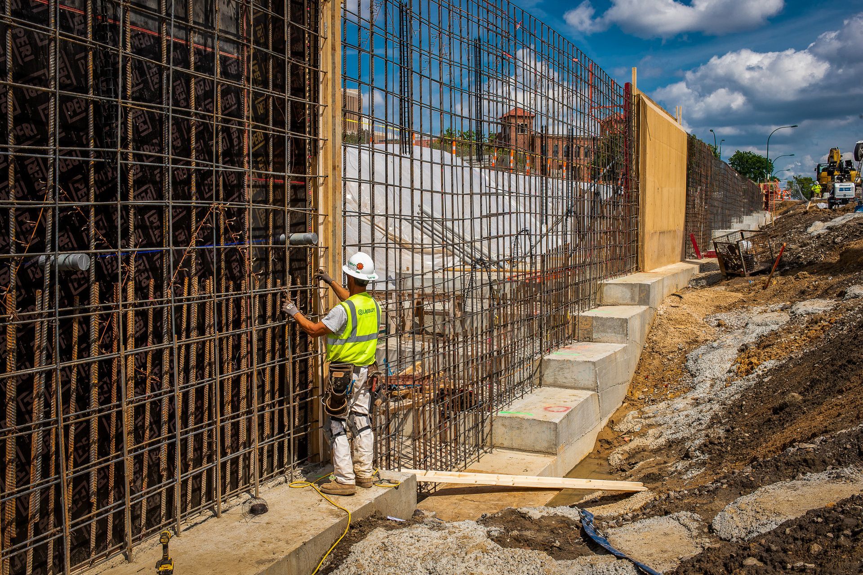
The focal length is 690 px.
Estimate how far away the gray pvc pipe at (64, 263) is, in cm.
356.2
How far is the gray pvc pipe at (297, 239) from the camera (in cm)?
525.8
